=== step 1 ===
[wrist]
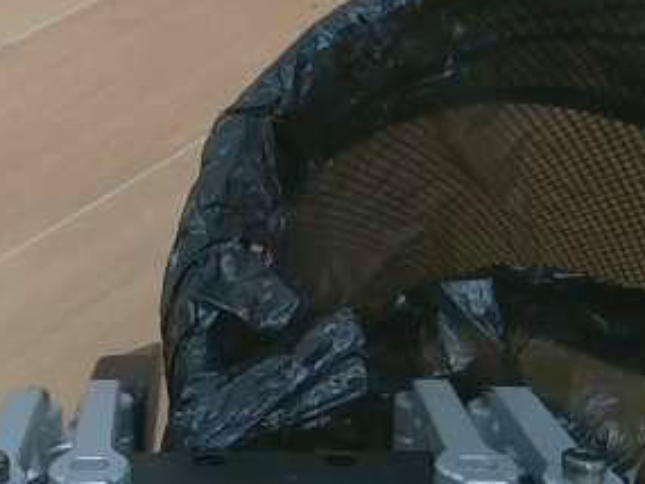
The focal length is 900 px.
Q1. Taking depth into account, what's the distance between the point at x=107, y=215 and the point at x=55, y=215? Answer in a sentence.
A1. The point at x=107, y=215 and the point at x=55, y=215 are 0.029 m apart.

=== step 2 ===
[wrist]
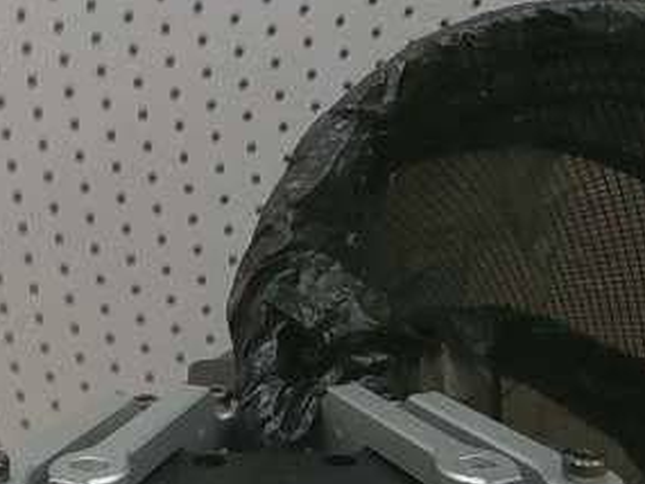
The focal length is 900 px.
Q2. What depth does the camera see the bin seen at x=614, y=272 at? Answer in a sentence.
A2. The z-distance from the camera to the bin seen at x=614, y=272 is 0.287 m.

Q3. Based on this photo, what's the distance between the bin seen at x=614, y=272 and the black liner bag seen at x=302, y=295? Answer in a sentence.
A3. The direct distance between the bin seen at x=614, y=272 and the black liner bag seen at x=302, y=295 works out to 0.142 m.

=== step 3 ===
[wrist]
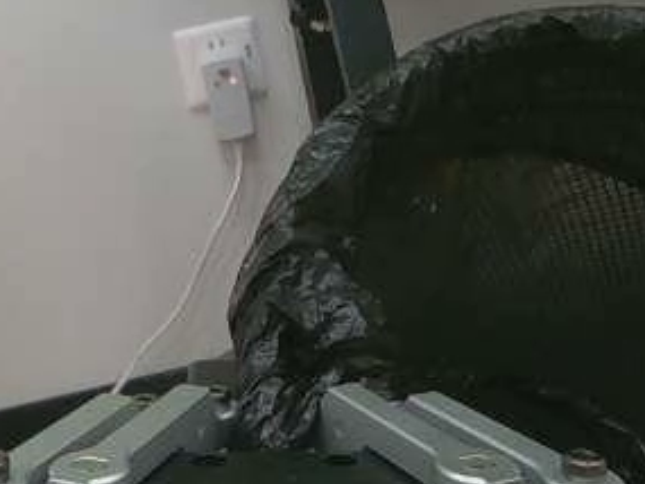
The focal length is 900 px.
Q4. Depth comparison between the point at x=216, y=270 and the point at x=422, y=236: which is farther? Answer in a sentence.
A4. Seen from the camera, of the point at x=216, y=270 and the point at x=422, y=236 the further one is the point at x=216, y=270.

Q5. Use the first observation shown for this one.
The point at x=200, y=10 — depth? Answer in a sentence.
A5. The depth at the point at x=200, y=10 is 0.579 m.

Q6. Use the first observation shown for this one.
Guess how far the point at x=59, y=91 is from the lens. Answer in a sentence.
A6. From where the picture was taken, the point at x=59, y=91 is about 0.526 m away.

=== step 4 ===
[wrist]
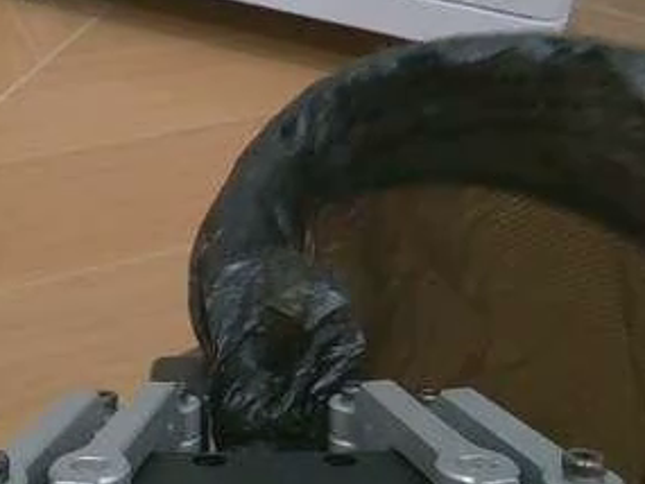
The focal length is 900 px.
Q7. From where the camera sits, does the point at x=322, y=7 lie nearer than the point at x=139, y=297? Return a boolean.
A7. False

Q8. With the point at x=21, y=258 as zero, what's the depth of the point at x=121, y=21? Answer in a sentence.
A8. The depth gap between the point at x=21, y=258 and the farther point at x=121, y=21 is 0.263 m.

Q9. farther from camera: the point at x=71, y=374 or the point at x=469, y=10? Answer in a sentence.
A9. Between the point at x=71, y=374 and the point at x=469, y=10, the object deeper in the scene is the point at x=469, y=10.

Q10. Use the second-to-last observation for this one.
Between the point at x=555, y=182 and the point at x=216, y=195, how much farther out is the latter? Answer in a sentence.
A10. Along the optical axis, the point at x=216, y=195 is offset behind the point at x=555, y=182 by 0.701 m.

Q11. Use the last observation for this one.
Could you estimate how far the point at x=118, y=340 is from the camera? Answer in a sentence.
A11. Measured from the camera, the point at x=118, y=340 is 0.539 m away.

